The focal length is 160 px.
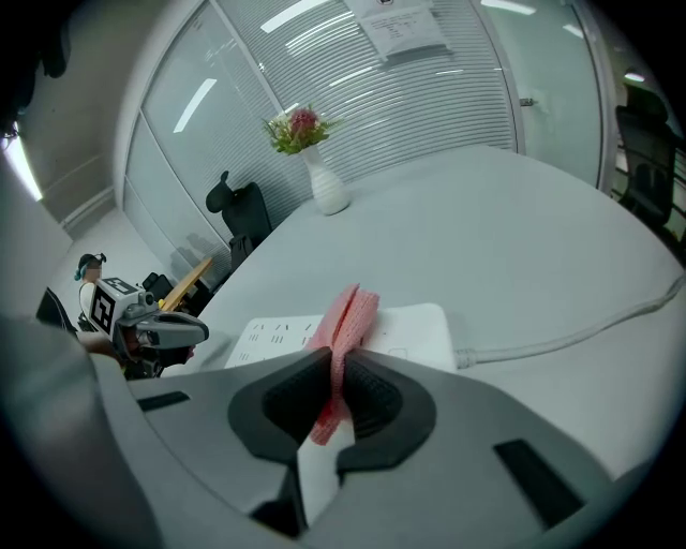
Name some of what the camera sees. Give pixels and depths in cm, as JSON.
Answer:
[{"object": "pink cloth", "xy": [346, 332], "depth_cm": 10.3}, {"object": "power strip", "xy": [414, 330], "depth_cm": 10.9}]

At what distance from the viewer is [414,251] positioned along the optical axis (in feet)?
0.69

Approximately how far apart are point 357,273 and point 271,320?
130 millimetres

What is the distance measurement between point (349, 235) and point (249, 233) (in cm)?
90.6

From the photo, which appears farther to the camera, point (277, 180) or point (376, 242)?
point (277, 180)

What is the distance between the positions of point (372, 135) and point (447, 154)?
360 mm

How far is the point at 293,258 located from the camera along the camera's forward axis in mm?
370

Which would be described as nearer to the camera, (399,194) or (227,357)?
(227,357)

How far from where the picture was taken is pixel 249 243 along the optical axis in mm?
901

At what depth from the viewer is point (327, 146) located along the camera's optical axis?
73.0cm

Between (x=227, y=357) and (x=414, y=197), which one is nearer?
(x=227, y=357)

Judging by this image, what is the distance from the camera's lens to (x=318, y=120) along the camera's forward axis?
334mm

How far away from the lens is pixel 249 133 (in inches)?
28.72

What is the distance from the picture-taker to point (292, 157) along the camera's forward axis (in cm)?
81.1

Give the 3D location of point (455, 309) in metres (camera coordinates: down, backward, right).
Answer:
(0.038, -0.128, 0.106)

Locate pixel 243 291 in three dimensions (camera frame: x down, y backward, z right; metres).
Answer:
(0.057, -0.367, -0.236)

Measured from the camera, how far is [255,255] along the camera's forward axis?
1.803 ft

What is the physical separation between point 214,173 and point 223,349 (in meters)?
1.30
